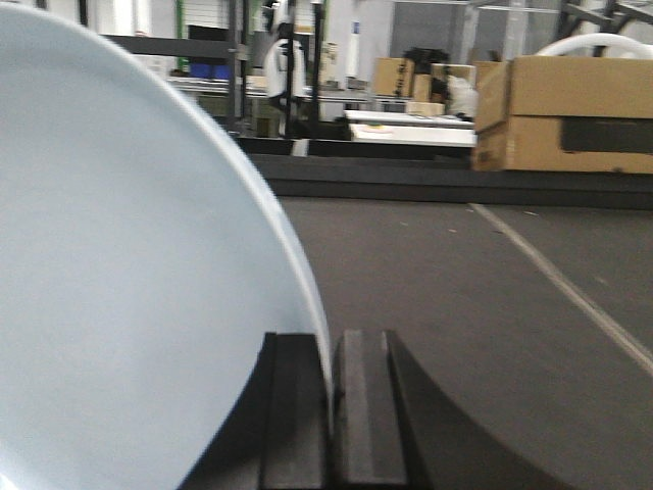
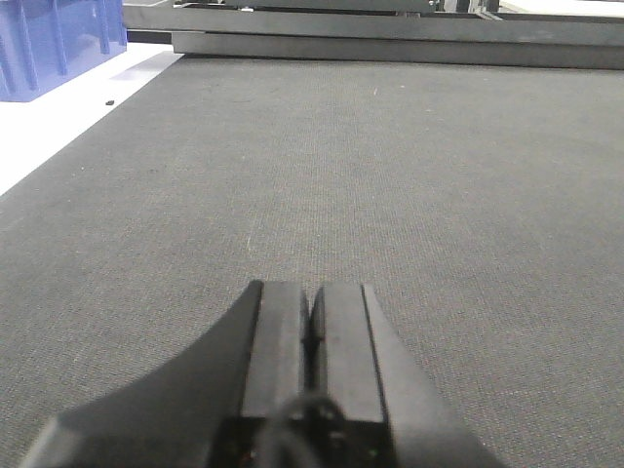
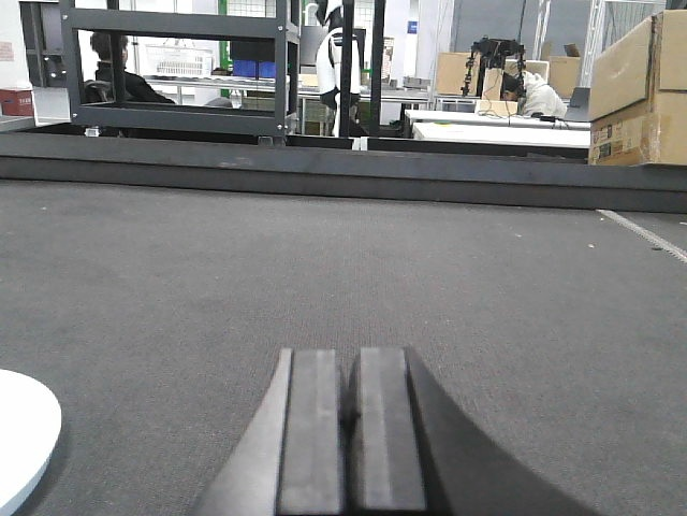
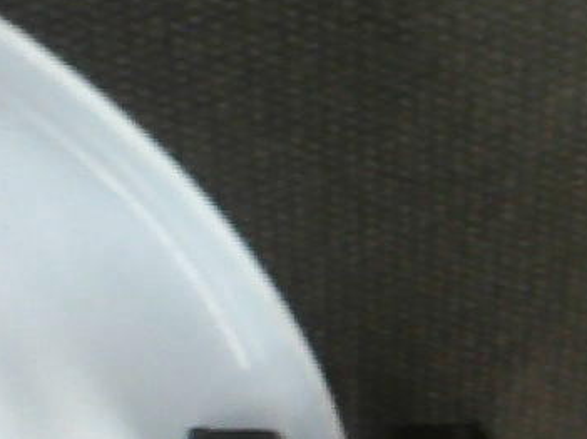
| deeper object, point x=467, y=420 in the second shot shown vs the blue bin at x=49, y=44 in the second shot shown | blue bin at x=49, y=44 in the second shot shown |
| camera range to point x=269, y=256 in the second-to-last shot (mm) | 656 |
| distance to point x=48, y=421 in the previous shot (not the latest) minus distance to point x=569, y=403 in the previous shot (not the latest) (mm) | -63 |
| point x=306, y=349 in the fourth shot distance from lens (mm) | 106 |
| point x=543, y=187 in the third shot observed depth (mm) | 938 |
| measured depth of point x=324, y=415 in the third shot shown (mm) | 89 |
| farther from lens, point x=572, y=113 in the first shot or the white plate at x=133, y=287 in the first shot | point x=572, y=113 in the first shot |
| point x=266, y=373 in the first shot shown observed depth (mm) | 96 |
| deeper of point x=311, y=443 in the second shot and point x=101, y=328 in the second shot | point x=101, y=328 in the second shot |
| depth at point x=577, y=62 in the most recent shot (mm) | 109 |
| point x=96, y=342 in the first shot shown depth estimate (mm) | 152 |
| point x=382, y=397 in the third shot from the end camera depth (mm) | 76 |
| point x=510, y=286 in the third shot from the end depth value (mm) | 331 |
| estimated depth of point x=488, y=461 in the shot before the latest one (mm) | 77 |
